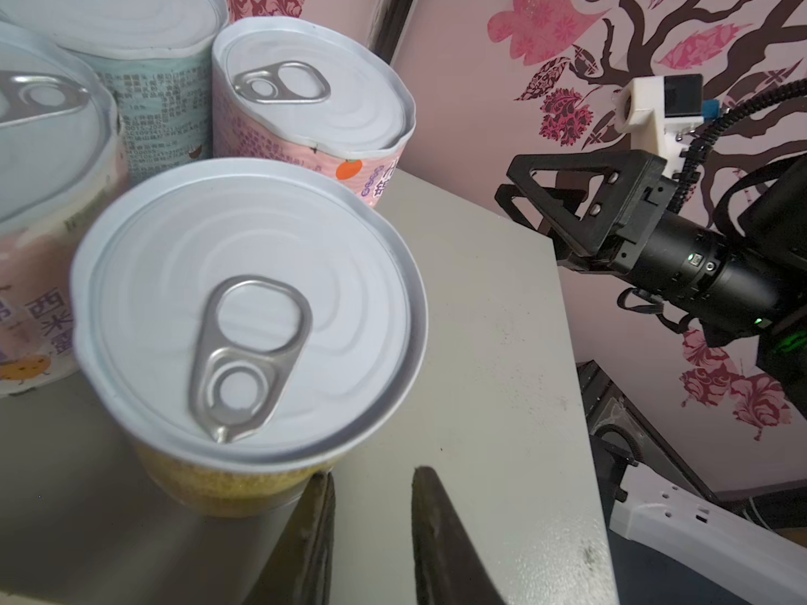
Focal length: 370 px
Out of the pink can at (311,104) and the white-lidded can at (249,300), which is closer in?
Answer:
white-lidded can
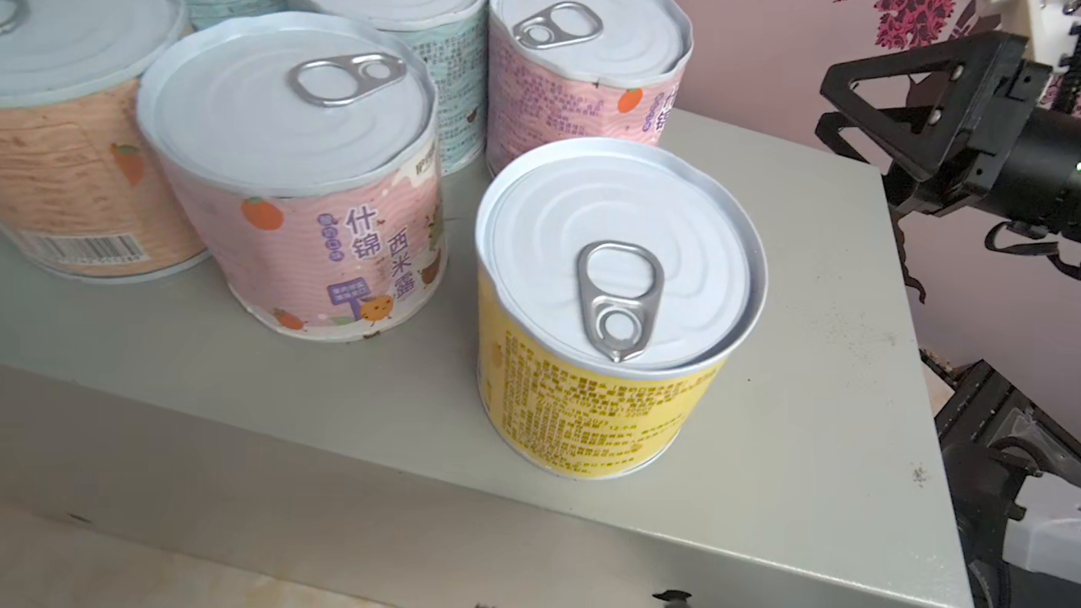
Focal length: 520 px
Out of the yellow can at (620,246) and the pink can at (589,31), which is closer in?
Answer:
yellow can
